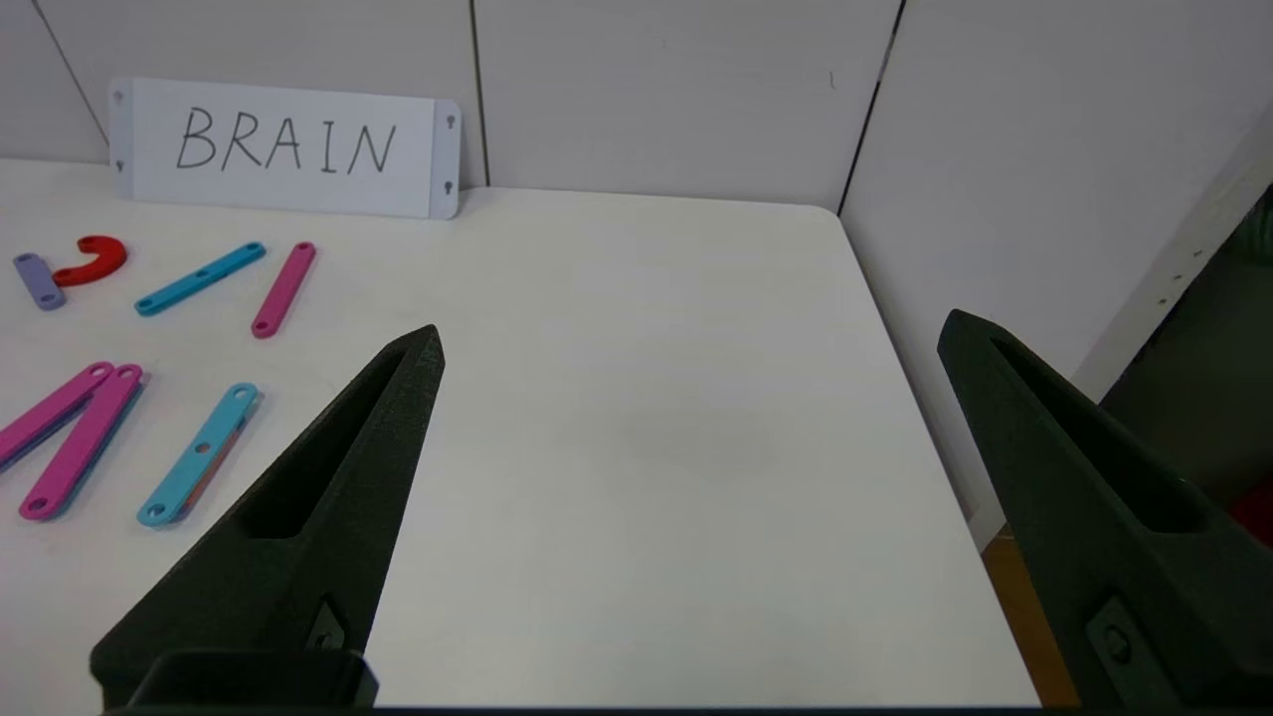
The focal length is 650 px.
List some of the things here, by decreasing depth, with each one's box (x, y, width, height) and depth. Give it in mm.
1. white sign: [108, 78, 353, 141], 639 mm
2. red curved plastic piece: [53, 235, 74, 51], 572 mm
3. blue plastic strip: [134, 242, 132, 74], 547 mm
4. blue plastic strip: [13, 254, 53, 57], 543 mm
5. pink plastic strip: [252, 242, 64, 97], 520 mm
6. pink plastic strip: [0, 362, 113, 103], 427 mm
7. pink plastic strip: [19, 364, 123, 157], 424 mm
8. blue plastic strip: [137, 383, 122, 145], 394 mm

